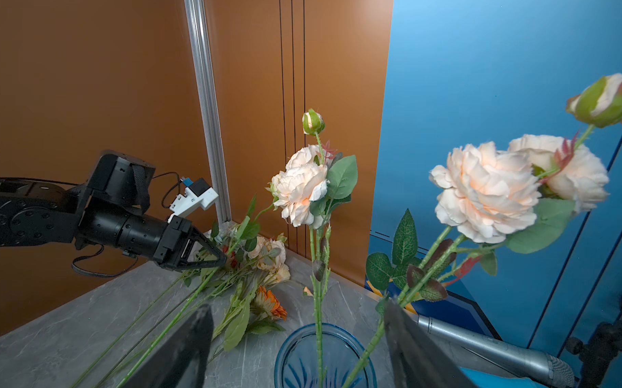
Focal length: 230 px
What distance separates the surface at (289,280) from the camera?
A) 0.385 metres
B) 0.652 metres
B
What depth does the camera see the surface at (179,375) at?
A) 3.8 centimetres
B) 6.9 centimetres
B
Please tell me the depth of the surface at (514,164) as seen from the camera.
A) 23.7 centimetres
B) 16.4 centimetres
B
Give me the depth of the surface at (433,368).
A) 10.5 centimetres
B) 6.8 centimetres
B
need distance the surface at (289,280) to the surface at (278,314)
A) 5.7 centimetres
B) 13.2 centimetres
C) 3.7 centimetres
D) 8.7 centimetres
B
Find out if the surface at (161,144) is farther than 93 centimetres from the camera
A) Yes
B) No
B
